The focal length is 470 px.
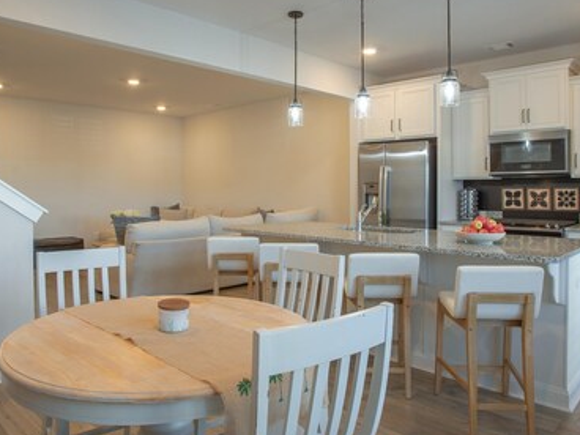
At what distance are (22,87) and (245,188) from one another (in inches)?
137

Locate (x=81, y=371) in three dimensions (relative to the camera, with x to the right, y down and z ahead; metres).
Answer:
(-0.57, 0.41, 1.30)

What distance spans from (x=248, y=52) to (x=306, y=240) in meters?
1.92

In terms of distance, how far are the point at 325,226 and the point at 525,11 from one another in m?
2.38

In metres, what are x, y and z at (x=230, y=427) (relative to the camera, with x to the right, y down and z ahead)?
(-0.15, 0.53, 1.21)

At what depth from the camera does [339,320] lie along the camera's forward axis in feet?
3.57

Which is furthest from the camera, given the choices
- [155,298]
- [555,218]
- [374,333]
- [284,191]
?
[284,191]

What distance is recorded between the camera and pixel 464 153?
16.1ft

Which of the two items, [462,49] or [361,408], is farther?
[462,49]

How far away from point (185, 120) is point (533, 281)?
7762mm

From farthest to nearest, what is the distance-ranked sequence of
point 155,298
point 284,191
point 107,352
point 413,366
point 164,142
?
point 164,142 → point 284,191 → point 413,366 → point 155,298 → point 107,352

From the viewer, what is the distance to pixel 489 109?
15.2 ft

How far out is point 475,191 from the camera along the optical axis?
5047mm

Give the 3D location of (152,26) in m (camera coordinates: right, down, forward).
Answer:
(-1.06, -1.48, 3.52)

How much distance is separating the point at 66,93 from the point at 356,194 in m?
4.58

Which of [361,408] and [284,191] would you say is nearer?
[361,408]

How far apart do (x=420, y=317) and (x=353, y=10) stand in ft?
7.79

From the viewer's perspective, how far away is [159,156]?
8726mm

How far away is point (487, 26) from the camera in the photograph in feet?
13.0

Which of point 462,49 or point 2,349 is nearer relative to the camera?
point 2,349

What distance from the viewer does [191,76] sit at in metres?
5.75

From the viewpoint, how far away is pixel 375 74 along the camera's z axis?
18.6 ft

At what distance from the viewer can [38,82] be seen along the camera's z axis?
6.09m
